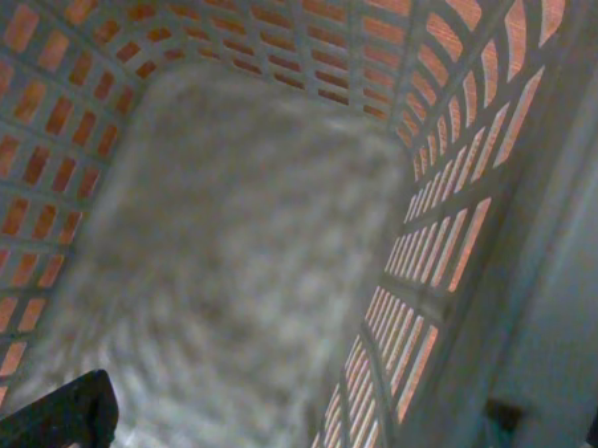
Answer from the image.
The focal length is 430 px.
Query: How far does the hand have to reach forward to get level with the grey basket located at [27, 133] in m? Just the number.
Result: 0.166
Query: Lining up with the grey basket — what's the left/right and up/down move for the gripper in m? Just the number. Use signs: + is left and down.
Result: (+0.167, -0.021)
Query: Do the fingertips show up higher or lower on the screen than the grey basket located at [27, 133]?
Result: lower
